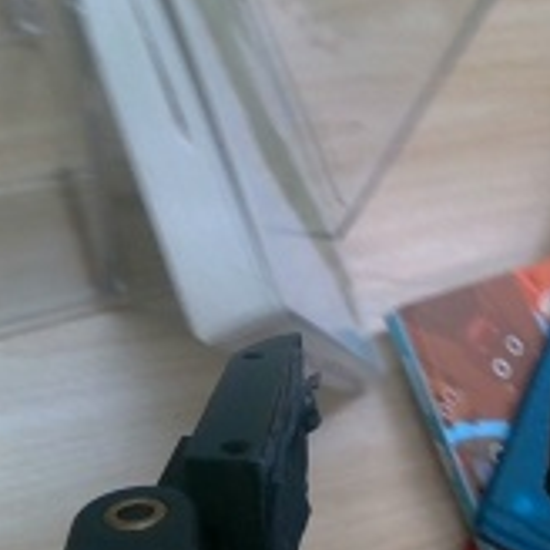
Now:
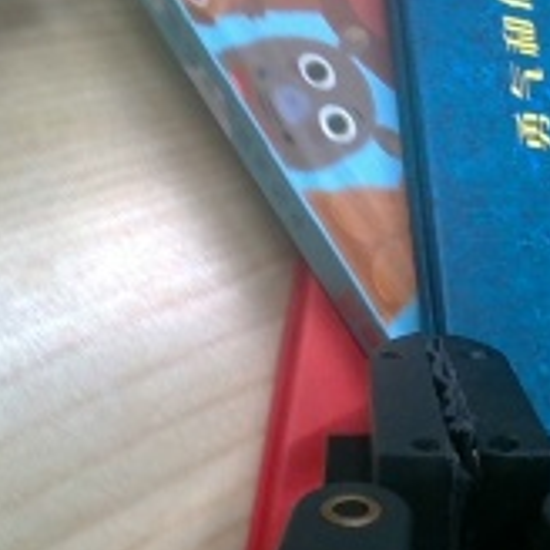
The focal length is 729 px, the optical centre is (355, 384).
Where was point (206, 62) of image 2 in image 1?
[446, 445]
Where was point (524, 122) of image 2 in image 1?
out of view
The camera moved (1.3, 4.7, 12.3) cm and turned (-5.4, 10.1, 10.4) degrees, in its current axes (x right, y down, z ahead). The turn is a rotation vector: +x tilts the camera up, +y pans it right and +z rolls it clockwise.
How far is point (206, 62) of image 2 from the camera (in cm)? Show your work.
In image 1: (446, 445)
Lens distortion: small
Corrected for the turn = (446, 445) rotated by (5.4, -10.1, -10.4) degrees = (321, 371)
Parallax in y = 371 − 62 = 309 px
Pixels from centre = 371 − 384 = -13 px
Depth = (focal length × move down − pixels from centre × move ahead) / parallax = (729 × 4.7 − (-13) × 12.3) / 309 = (3426.3 − (-159.9)) / 309 = 3586.2 / 309 = 11.6 cm
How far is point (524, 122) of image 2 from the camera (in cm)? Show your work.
In image 1: out of view, so can't triangulate
Depth ≈ 11.5 cm
